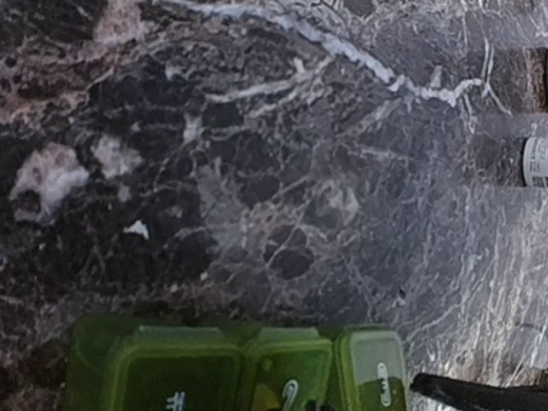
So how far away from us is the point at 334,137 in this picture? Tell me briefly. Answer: It's roughly 14.3 centimetres from the lens.
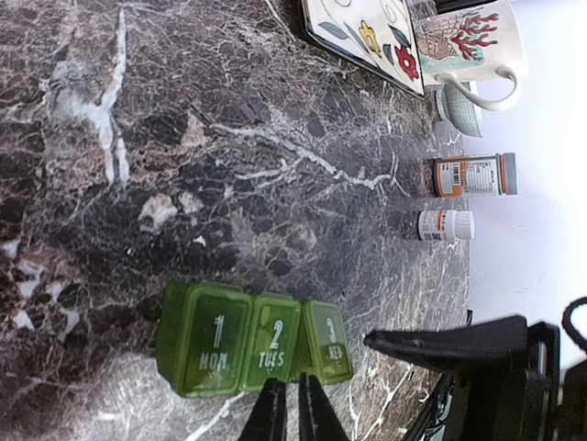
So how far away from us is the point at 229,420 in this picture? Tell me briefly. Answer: It's roughly 13.3 centimetres from the lens.
